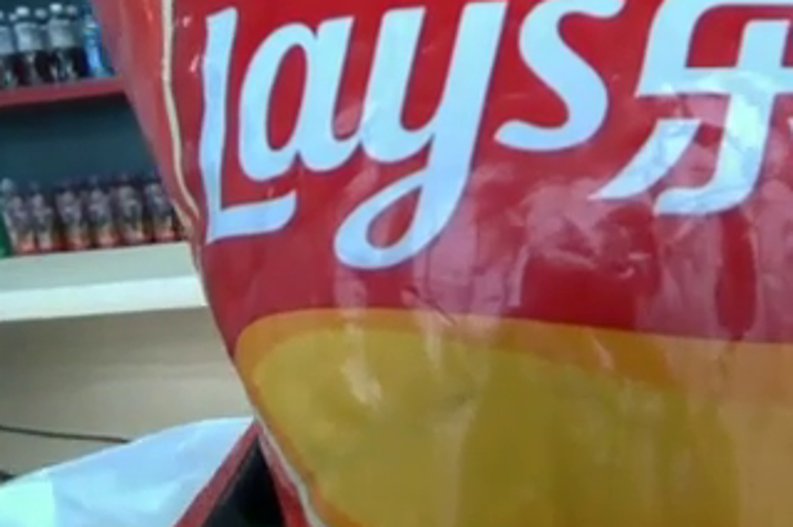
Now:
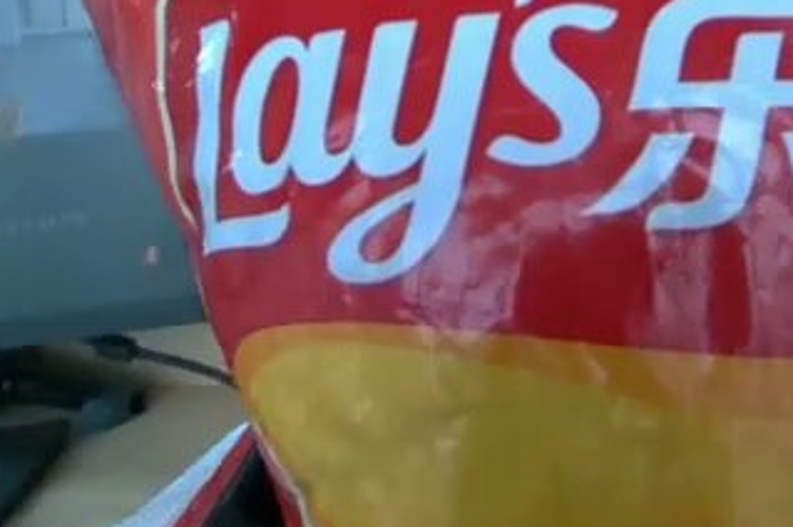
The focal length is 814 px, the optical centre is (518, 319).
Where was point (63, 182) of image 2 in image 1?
out of view
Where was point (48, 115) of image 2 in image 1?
out of view
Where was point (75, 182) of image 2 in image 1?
out of view
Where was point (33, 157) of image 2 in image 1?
out of view
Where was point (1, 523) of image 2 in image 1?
out of view
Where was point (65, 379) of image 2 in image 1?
out of view
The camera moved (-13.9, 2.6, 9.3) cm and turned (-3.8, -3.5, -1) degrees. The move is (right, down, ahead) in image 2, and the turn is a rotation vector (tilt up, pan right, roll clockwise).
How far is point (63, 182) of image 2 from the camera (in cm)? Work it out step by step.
Match in image 1: out of view, so can't triangulate
Depth ≈ 38.7 cm
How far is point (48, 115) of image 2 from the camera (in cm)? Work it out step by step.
Match in image 1: out of view, so can't triangulate
Depth ≈ 38.2 cm
